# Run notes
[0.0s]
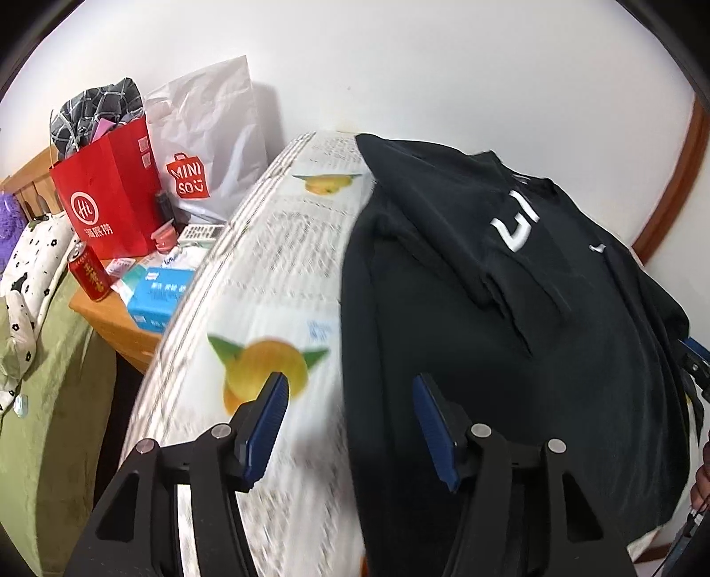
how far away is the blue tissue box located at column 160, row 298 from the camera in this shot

31.7 cm

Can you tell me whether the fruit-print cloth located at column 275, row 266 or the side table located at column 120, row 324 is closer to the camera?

The fruit-print cloth

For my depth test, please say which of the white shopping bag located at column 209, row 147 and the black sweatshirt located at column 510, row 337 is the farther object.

The white shopping bag

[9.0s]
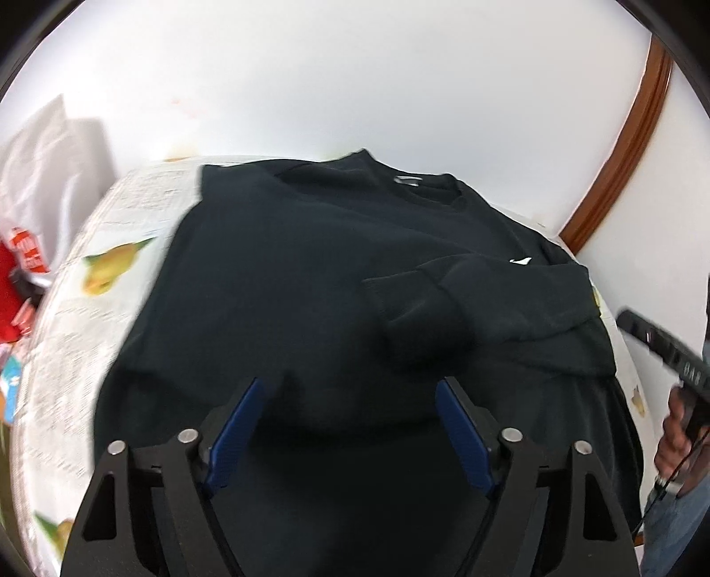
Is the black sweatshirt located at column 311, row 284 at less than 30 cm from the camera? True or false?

True

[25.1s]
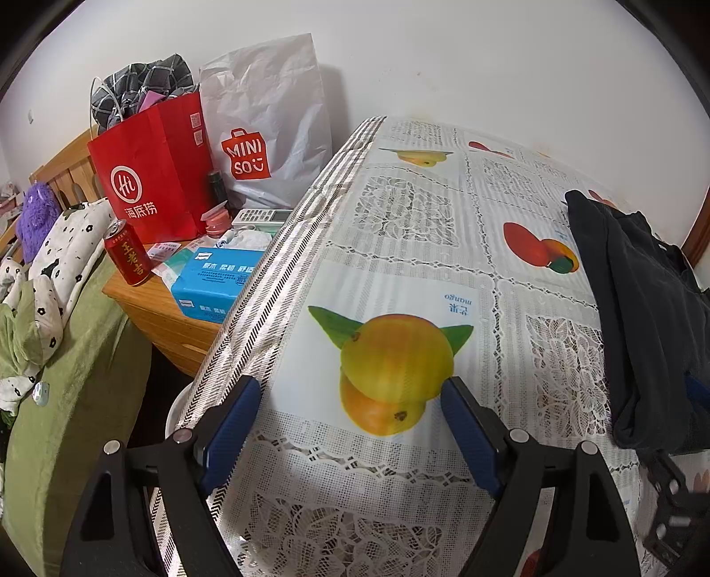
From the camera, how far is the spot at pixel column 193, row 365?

49.7 cm

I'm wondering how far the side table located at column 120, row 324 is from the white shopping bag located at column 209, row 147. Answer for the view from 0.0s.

34.1 cm

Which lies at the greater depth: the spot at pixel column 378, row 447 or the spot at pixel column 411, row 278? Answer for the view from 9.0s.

The spot at pixel column 411, row 278

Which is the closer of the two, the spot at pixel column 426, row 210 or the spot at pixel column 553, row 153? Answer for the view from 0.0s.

The spot at pixel column 426, row 210

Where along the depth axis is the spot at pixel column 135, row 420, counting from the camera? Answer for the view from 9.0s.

11.1 cm

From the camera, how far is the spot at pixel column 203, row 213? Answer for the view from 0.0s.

45.3 cm

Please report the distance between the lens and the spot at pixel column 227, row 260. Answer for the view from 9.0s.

17.1 cm

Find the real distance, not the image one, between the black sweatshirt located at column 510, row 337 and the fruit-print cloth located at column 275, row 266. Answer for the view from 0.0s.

20.6 cm

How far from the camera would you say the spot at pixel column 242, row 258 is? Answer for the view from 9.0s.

17.3 cm

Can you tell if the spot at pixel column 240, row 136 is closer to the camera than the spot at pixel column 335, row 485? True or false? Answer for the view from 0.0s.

False

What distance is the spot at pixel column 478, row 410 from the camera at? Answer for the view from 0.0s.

15.9 cm

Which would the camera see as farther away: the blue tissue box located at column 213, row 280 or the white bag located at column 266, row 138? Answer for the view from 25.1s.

The white bag

